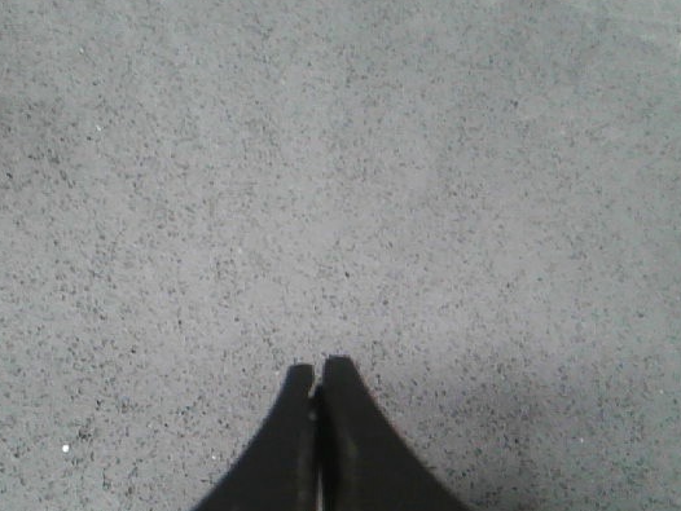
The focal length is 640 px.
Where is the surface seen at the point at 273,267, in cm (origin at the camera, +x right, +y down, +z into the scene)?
(-3.8, 0.7, 36.1)

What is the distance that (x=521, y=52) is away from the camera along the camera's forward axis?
455mm

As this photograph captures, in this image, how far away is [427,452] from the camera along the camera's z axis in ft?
1.077

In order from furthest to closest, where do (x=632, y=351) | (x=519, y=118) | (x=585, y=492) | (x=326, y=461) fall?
(x=519, y=118)
(x=632, y=351)
(x=585, y=492)
(x=326, y=461)

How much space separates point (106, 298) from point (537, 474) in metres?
0.242

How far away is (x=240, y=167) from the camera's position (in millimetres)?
387

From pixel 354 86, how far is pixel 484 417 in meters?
0.226

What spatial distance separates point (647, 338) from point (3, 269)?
0.359 m

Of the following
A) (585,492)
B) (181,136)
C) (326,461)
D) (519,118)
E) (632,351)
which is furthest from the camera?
(519,118)

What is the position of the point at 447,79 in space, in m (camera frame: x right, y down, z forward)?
(0.073, -0.121, 0.437)

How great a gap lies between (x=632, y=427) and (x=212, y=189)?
0.266 m

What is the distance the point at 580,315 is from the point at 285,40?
260 millimetres

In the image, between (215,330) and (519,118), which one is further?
(519,118)

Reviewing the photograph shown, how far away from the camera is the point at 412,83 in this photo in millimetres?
432

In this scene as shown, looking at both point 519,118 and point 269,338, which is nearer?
point 269,338

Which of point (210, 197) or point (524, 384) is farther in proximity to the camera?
point (210, 197)

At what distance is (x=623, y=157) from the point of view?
0.425 m

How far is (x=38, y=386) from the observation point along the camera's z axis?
0.318 meters

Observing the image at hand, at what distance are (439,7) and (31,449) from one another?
38.7 cm

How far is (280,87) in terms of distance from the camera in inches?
16.44

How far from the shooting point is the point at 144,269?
1.151 feet

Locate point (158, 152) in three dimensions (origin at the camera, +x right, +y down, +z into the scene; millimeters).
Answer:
(-111, -63, 384)

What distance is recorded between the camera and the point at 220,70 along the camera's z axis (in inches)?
16.44
